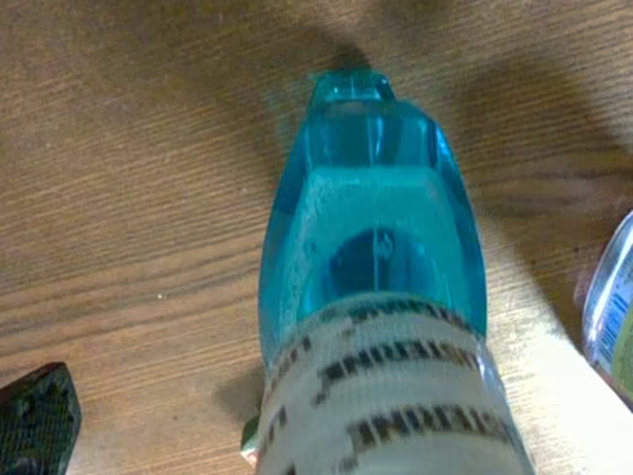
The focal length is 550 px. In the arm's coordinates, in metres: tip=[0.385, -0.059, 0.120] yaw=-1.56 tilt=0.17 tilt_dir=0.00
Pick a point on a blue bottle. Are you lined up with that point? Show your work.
Blue bottle: pixel (371, 231)
Spot straight below the gripper: (339, 199)
Gap right in the image: about 0.004 m
Gap up in the image: about 0.032 m, after correcting for the viewing angle (in raw pixels, the point is below the landing spot)
Image right, in the arm's axes = (cos(yaw), sin(yaw)) = (cos(-1.56), sin(-1.56)) = (0.011, -1.000)
Image up, in the arm's axes = (-sin(yaw), cos(yaw)) = (1.000, 0.011)
Move = gap right * image right + gap up * image up = 0.004 * (0.011, -1.000) + 0.032 * (1.000, 0.011) = (0.032, -0.004) m
New position = tip + move = (0.385, -0.059) + (0.032, -0.004) = (0.417, -0.063) m
Distance to move = sqrt(0.032^2 + (-0.004)^2) = 0.032 m
Lined up (within 0.02 m)? 0.032 >= 0.02, so no
